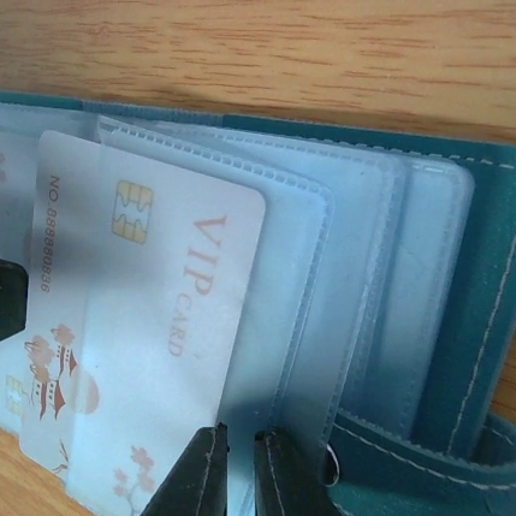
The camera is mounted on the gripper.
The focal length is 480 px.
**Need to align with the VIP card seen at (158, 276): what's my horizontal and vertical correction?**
2 cm left; 3 cm up

